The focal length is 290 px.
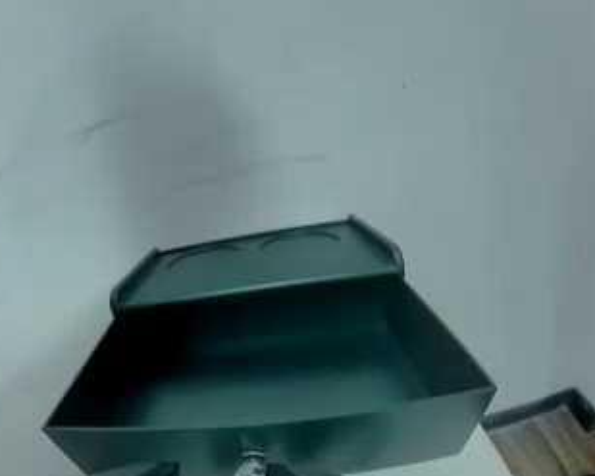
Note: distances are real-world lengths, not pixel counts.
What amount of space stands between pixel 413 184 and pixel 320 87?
238mm

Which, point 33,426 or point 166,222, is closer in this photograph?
point 33,426

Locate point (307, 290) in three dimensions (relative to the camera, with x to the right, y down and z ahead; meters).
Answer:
(0.008, 0.039, 0.225)

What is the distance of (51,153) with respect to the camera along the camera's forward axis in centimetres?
43.8

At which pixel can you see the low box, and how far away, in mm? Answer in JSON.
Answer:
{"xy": [257, 272], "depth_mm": 245}

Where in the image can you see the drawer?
(278,392)

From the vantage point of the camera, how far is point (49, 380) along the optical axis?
0.735 ft

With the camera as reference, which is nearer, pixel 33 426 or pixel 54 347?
pixel 33 426

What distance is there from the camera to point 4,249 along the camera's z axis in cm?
44.8

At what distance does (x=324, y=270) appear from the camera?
0.236 meters

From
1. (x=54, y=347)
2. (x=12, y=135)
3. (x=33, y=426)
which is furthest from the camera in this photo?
(x=12, y=135)

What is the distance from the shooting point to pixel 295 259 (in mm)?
264

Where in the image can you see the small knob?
[249,467]

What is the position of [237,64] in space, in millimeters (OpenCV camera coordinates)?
(-84, -292, 477)

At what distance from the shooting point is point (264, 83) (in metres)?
0.494

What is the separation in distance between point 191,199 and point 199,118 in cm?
14.1

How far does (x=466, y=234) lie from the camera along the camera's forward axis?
62.9cm

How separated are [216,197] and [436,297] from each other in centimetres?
51.8

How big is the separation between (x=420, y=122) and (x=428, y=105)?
36 millimetres

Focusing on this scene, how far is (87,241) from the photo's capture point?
494 millimetres
